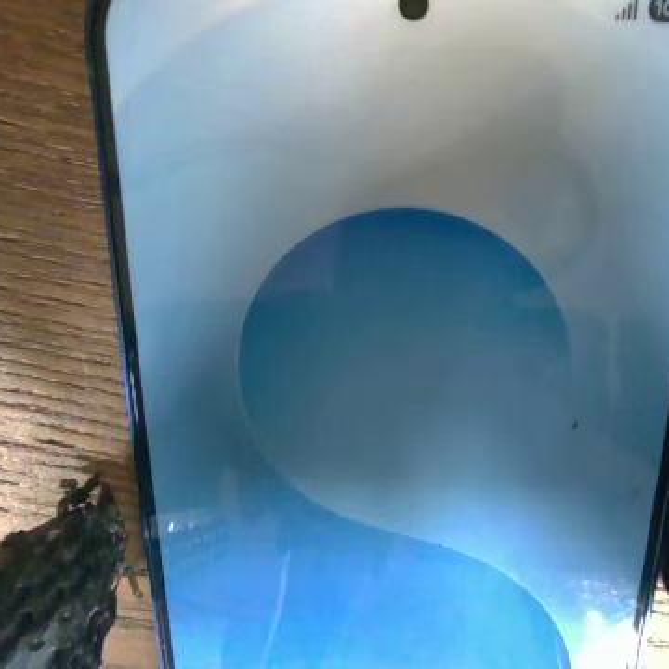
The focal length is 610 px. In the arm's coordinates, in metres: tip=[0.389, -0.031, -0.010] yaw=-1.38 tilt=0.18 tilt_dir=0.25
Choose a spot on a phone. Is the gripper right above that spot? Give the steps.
Phone: at (415, 175)
Spot straight below the gripper: (405, 549)
Gap right in the picture ≈ 0.001 m
Gap up in the picture ≈ 0.057 m
Picture right, in the arm's axes = (cos(yaw), sin(yaw)) = (cos(-1.38), sin(-1.38)) = (0.190, -0.982)
Picture up, in the arm's axes = (-sin(yaw), cos(yaw)) = (0.982, 0.190)
Move = gap right × picture right + gap up × picture up = 0.001 × (0.190, -0.982) + 0.057 × (0.982, 0.190) = (0.056, 0.010) m
Goal = tip + move = (0.389, -0.031) + (0.056, 0.010) = (0.445, -0.021) m
Length of the move = √(0.056² + 0.010²) = 0.057 m
Lined up (within 0.02 m)? 0.057 ≥ 0.02, so no
